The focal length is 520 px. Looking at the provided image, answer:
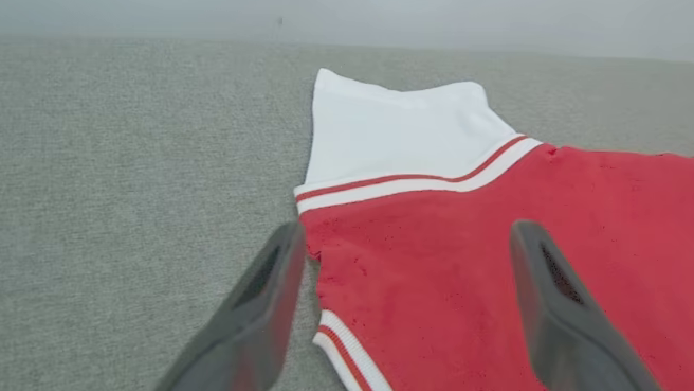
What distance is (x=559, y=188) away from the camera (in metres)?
0.30

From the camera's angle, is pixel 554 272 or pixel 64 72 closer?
pixel 554 272

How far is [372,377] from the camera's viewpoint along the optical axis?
0.614 feet

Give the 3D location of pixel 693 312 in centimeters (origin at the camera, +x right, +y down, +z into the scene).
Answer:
(19.2, 6.4, 26.3)

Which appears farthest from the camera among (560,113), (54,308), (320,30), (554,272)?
(320,30)

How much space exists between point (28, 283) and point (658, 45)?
0.85m

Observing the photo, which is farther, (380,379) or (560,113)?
(560,113)

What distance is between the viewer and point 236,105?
0.947ft

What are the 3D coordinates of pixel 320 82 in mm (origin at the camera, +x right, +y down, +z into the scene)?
(-15, -67, 316)

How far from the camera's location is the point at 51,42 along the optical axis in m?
0.30

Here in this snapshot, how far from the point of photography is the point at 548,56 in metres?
0.49

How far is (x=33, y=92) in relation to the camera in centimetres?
26.0

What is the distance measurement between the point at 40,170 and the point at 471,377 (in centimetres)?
19.5

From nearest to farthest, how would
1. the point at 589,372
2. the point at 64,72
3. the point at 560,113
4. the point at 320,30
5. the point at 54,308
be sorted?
the point at 589,372
the point at 54,308
the point at 64,72
the point at 560,113
the point at 320,30

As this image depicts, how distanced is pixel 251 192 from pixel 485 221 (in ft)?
0.38

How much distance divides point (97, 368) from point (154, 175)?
0.09 m

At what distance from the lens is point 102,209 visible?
8.53 inches

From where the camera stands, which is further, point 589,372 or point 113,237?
point 113,237

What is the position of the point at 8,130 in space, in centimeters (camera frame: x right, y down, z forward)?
(-14.5, -2.8, 23.7)

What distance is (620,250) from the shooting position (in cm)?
28.0

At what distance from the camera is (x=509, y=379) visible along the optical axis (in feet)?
0.66

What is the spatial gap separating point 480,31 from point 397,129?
0.41m

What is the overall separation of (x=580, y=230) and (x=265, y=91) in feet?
0.65
